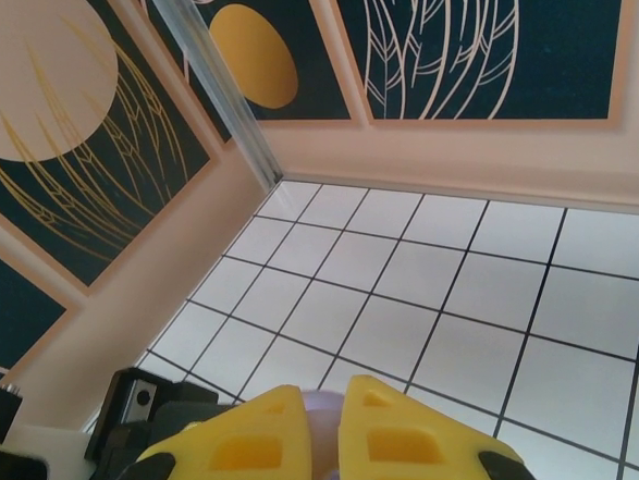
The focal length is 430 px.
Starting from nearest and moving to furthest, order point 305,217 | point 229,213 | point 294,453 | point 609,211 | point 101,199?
point 294,453
point 609,211
point 101,199
point 305,217
point 229,213

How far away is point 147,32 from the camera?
665mm

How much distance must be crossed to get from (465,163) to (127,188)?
52.5 centimetres

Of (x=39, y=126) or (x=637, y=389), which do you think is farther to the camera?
(x=39, y=126)

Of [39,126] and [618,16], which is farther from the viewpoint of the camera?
[39,126]

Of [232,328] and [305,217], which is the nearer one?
[232,328]

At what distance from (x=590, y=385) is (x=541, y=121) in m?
0.314

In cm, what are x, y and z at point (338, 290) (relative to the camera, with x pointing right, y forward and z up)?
(2.6, 61.4, -7.2)

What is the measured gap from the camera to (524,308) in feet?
1.622

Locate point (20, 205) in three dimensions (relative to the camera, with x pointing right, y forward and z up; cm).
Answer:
(-39.9, 56.4, 4.6)

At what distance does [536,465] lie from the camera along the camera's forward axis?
38.7 cm

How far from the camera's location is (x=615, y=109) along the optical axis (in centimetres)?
48.2

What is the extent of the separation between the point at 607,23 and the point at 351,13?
11.33 inches

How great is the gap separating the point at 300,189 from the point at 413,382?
1.452 feet

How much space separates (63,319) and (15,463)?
58.9 cm

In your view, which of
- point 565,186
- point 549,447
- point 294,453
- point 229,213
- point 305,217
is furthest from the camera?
point 229,213

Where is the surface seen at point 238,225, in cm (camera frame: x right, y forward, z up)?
(-15.2, 81.0, 2.6)

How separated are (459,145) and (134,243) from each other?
532mm

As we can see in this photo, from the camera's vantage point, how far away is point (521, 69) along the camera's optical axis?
0.502 meters

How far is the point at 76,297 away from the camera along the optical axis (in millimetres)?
638

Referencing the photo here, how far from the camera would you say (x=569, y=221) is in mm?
552

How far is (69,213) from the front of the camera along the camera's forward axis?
615mm

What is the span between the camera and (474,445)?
0.063 meters
